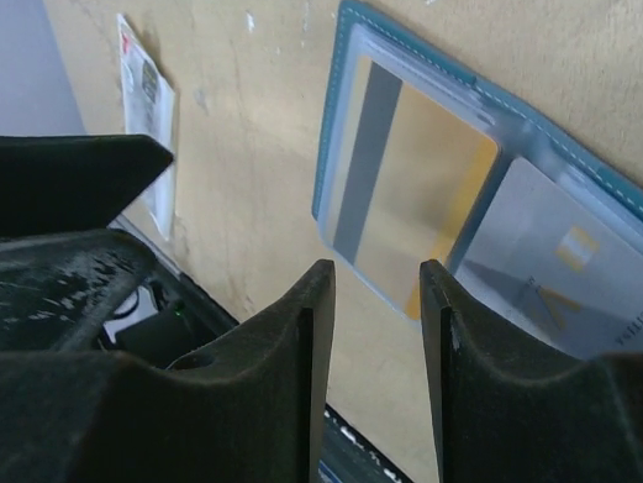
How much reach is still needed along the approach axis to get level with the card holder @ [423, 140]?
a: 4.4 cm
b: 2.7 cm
b
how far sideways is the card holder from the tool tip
right by 1.4 cm
